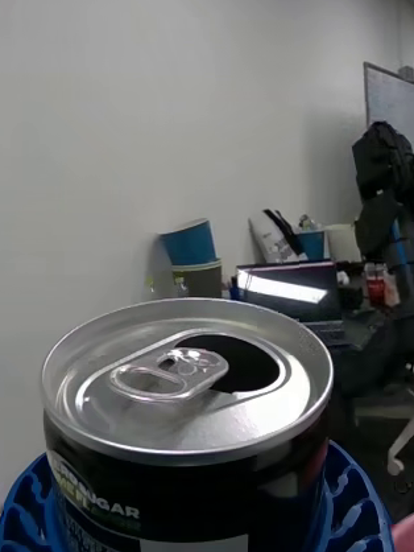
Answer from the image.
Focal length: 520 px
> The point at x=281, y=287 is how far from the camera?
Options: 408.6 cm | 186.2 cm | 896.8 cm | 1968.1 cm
186.2 cm
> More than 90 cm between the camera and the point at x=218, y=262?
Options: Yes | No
Yes
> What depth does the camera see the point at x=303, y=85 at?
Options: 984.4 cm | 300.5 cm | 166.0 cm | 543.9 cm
300.5 cm
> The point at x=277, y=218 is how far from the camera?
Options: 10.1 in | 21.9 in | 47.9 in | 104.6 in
104.6 in
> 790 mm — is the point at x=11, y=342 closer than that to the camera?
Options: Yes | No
No
